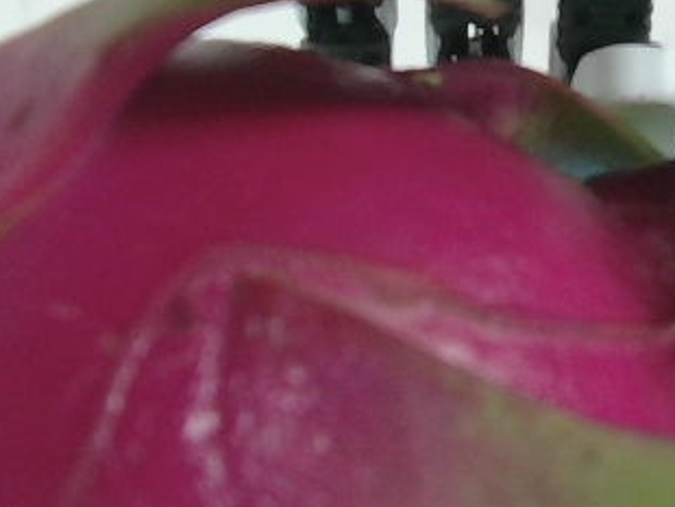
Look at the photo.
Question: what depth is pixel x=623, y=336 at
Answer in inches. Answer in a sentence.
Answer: From the viewpoint of this photo, pixel x=623, y=336 is 3.0 in away.

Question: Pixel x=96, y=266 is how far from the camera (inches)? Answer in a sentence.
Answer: Measured from the camera, pixel x=96, y=266 is 3.0 in away.

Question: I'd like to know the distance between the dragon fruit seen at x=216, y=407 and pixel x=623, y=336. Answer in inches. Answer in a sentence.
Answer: The segment joining the dragon fruit seen at x=216, y=407 and pixel x=623, y=336 has a length of 1.2 in.

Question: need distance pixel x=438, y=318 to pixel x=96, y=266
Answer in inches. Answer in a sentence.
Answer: Between pixel x=438, y=318 and pixel x=96, y=266, the distance is 1.0 in.

